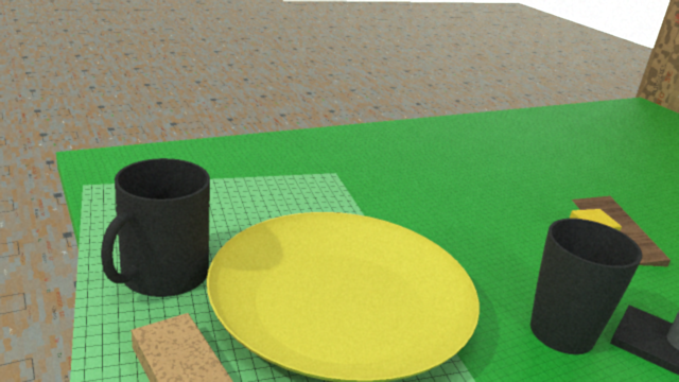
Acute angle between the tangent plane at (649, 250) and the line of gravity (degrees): 80
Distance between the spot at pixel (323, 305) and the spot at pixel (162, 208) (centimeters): 18
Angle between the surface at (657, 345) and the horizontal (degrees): 0
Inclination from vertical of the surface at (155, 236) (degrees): 0
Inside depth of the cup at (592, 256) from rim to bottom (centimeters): 10
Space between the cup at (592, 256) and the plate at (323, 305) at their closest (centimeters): 6
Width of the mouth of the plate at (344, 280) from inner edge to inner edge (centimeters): 25
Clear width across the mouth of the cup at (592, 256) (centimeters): 8
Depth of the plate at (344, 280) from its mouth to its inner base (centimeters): 3
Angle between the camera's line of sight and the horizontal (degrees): 28
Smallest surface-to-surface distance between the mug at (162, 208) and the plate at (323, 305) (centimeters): 1
